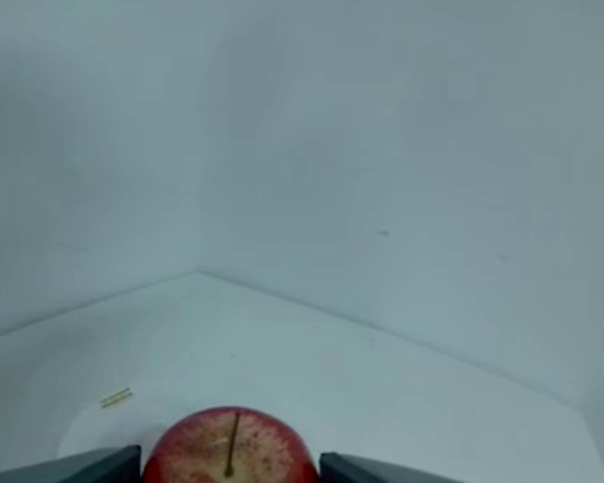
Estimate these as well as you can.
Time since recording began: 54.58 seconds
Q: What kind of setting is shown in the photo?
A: A plain white corner
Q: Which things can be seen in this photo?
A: There is a red apple, a white round plate-like object with small gold lines, and two dark gripper fingertips.
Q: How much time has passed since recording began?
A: 54.58 seconds
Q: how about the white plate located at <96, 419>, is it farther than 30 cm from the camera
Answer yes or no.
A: no
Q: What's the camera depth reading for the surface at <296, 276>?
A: I'd say 48.5 cm.
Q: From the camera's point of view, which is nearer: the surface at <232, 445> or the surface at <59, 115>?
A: That's the surface at <232, 445>.
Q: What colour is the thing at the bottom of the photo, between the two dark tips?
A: It is red with a yellowish patch around the stem.
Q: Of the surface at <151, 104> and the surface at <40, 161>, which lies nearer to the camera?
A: Going with the surface at <40, 161>.
